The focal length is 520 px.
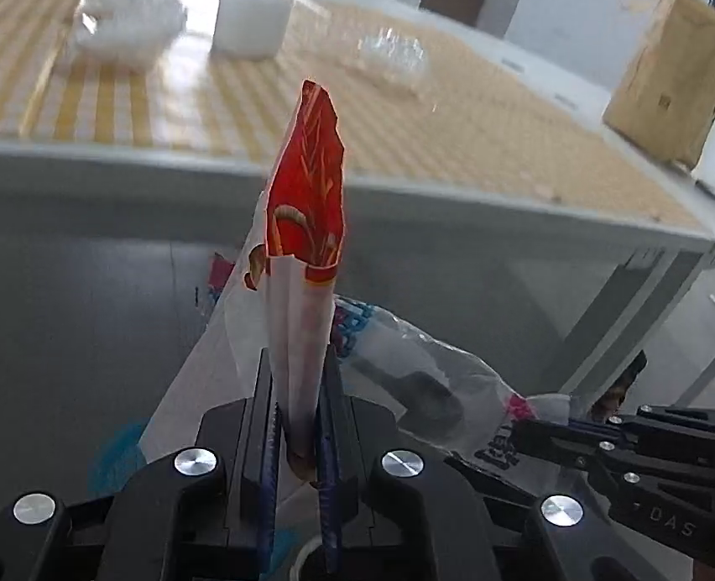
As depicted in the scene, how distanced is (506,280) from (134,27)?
171.3 centimetres

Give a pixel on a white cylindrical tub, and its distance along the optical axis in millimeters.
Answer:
[253, 19], 397 millimeters

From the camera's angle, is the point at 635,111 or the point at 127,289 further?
the point at 127,289

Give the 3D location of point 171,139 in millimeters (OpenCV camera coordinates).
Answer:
(-99, -80, 254)

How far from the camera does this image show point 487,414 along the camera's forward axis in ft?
0.796

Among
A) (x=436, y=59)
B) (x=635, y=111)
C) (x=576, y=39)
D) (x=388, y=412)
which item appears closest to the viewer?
(x=388, y=412)

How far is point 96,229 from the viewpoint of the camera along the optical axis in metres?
0.242

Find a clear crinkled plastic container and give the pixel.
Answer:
(394,53)

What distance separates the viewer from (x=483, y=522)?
0.071 metres

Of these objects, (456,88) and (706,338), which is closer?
(456,88)

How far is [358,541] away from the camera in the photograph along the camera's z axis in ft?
0.242

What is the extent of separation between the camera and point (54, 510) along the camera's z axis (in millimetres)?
65

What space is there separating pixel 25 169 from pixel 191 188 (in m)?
0.086

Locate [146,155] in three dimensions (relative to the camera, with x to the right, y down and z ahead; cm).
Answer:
(-10.4, -6.6, 23.3)

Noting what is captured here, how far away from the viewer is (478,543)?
6.7cm

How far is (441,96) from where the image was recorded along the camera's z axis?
21.55 inches

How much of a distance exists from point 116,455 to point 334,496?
629mm

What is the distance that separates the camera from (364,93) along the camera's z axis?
44.6 cm

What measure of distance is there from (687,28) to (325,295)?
3.323 ft
